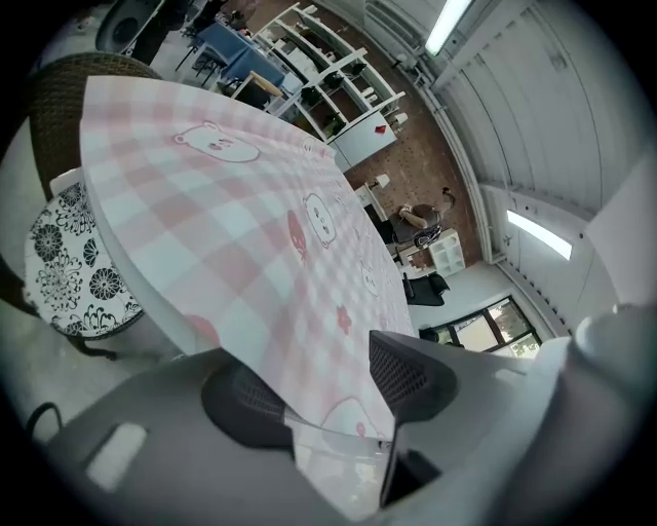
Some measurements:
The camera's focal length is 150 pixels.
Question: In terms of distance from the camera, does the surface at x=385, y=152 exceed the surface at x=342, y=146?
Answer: yes

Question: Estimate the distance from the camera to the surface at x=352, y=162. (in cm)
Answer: 219 cm

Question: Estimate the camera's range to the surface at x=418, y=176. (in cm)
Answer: 254 cm

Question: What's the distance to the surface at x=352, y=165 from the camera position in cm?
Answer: 222 cm

